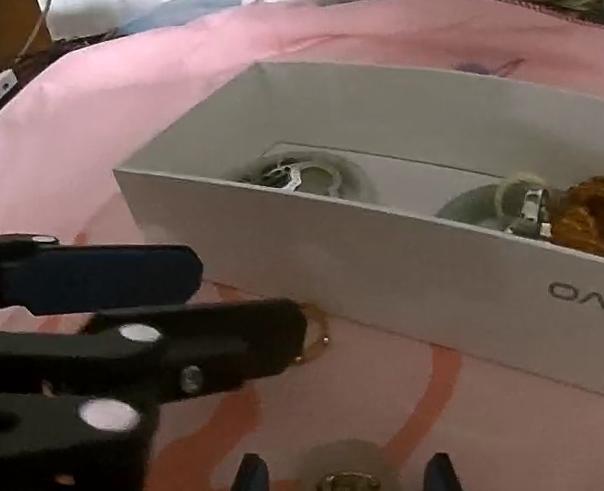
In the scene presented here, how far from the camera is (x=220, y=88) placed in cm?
21.5

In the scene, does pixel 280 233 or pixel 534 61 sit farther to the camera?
pixel 534 61

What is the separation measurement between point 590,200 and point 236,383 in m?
0.123

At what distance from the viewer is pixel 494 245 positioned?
0.386ft

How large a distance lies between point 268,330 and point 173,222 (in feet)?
0.253

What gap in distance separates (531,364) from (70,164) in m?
0.274

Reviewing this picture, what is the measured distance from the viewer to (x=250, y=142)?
239 millimetres

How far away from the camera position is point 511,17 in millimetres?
254

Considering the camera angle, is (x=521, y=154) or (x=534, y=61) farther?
(x=534, y=61)

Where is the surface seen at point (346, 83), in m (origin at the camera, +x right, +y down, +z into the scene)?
(0.018, -0.070, 0.219)

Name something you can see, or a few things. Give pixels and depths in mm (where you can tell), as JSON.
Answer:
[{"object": "amber bead bracelet", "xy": [600, 213]}, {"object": "white open box", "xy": [433, 281], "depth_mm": 135}]

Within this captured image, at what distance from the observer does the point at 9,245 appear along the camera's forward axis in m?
0.119

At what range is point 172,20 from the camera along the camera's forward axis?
45.2 centimetres

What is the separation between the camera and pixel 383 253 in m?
0.138

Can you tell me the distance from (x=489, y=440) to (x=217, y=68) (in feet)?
1.002

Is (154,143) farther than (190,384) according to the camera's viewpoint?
Yes

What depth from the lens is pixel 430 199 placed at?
20.4 centimetres

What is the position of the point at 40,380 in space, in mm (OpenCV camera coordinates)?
(-39, 18, 69)
